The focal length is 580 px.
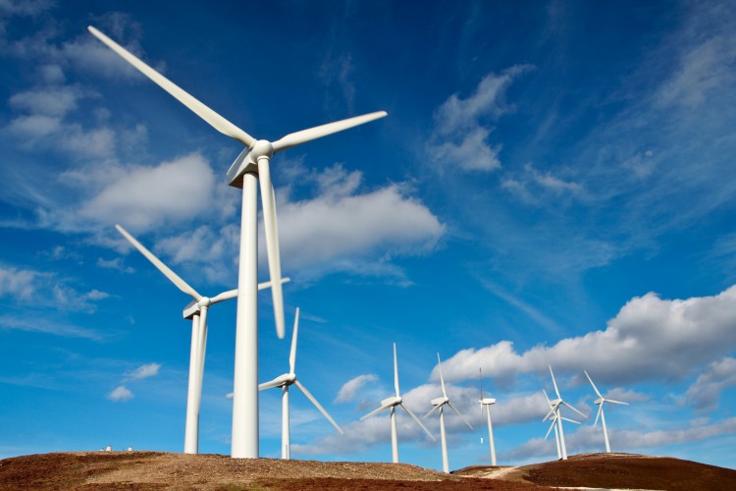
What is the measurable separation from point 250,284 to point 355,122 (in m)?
18.4

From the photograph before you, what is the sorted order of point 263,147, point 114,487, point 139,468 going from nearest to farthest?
1. point 114,487
2. point 139,468
3. point 263,147

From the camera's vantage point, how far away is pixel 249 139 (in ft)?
155

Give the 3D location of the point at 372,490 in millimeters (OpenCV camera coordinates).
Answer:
(236, 13104, 31047)

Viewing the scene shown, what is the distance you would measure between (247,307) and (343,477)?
528 inches

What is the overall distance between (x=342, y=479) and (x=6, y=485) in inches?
808

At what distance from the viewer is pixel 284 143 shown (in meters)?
48.5

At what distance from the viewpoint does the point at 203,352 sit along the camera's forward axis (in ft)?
206

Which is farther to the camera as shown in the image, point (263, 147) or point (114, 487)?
point (263, 147)

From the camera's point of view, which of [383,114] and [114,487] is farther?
[383,114]

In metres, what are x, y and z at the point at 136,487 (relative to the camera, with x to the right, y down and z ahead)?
(-12.42, 13.01, 31.19)

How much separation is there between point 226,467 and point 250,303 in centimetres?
1139

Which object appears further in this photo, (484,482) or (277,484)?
(484,482)

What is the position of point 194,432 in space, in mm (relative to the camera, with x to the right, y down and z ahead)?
(-17551, 18943, 58781)

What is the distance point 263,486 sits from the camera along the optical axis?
31.8 meters

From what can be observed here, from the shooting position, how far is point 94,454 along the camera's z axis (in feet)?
147

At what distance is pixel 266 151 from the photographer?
1845 inches

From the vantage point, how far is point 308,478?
35.1 m

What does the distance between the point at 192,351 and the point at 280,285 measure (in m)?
30.3

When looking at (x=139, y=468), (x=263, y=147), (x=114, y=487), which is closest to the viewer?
(x=114, y=487)

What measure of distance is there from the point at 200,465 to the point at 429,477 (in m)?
18.3

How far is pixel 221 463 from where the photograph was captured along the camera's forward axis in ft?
120

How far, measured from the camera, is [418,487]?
33375mm
